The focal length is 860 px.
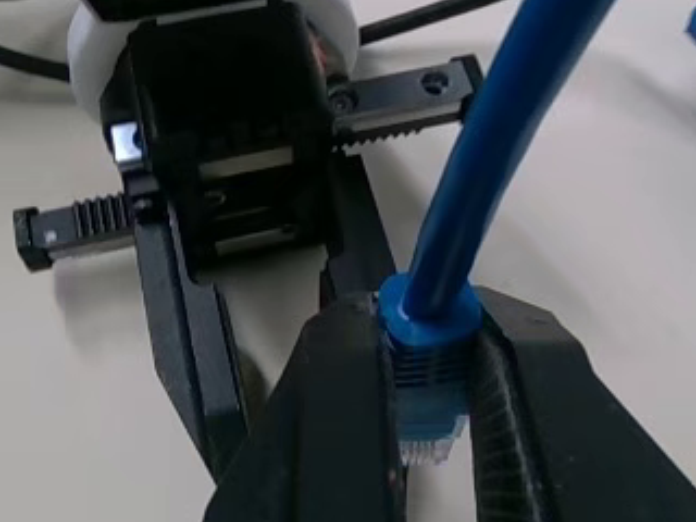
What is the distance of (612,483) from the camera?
6.6 cm

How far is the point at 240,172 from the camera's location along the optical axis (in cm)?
15.8

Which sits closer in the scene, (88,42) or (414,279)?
(414,279)

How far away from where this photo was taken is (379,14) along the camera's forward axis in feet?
0.844

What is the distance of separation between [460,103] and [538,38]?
0.115 m

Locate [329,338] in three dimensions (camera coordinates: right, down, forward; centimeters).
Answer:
(-0.2, 0.7, 8.0)

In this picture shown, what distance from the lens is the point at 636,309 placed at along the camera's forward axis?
0.194 metres

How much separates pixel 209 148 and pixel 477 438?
85 millimetres

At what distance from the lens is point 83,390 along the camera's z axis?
0.589 feet

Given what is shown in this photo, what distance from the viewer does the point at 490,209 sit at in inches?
3.02

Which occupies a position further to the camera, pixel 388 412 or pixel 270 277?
pixel 270 277

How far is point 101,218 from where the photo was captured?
0.587ft

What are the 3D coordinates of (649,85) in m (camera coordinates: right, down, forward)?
(0.084, -0.049, 0.239)

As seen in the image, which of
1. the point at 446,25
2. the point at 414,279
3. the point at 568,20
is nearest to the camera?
the point at 568,20

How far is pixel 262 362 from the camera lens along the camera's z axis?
7.29 inches

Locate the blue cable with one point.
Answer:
(581, 5)

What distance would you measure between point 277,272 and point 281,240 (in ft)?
0.038

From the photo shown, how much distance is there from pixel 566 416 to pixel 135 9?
93 mm
